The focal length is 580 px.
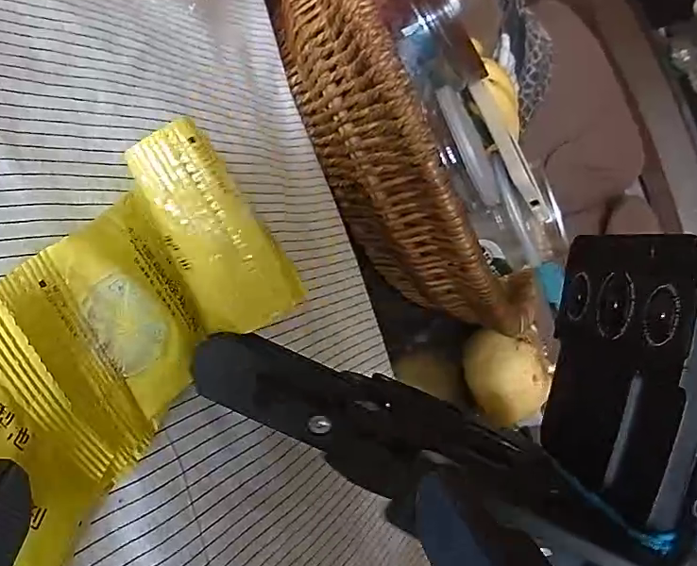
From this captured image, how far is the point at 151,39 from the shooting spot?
8.85 inches

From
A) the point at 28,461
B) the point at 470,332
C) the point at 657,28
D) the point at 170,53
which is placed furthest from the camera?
the point at 657,28

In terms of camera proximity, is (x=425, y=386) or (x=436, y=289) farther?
(x=425, y=386)

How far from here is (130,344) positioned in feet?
0.471

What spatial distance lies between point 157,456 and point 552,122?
1.580 m

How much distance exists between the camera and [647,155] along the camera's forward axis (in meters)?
1.700

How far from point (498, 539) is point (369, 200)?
0.849 feet

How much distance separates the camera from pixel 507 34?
118.3 centimetres

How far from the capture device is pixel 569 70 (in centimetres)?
149.9

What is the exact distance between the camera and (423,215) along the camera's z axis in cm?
31.7

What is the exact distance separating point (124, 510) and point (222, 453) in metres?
0.049

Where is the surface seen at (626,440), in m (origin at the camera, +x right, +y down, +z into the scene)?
(0.082, 0.042, 0.149)

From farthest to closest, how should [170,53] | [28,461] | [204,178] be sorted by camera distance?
[170,53]
[204,178]
[28,461]

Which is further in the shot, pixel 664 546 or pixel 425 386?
pixel 425 386

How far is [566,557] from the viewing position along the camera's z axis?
115mm

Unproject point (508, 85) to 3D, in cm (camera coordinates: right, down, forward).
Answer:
(16.1, -18.8, 52.6)

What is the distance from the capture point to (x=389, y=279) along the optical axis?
38.9cm

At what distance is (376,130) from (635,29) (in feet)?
6.093

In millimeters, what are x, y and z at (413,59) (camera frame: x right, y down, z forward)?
(44, -136, 339)

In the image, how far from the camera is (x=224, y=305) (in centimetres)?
16.2

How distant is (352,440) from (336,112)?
22.0 centimetres

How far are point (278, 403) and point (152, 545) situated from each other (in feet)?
0.179

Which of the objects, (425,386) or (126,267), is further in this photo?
(425,386)
